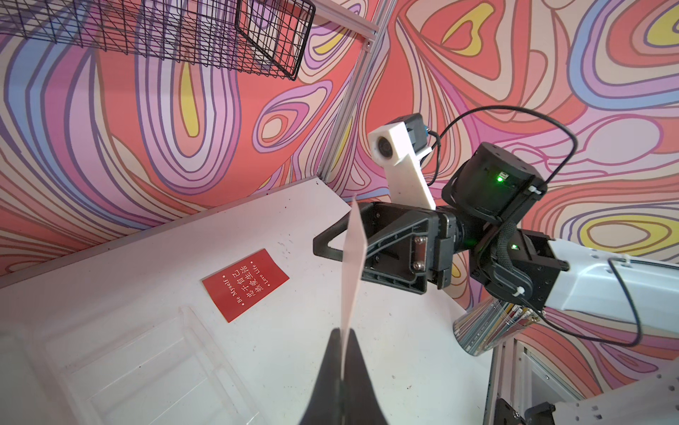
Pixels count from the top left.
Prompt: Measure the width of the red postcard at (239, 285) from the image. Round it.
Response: 9 centimeters.

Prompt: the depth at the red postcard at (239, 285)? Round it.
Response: 48 centimeters.

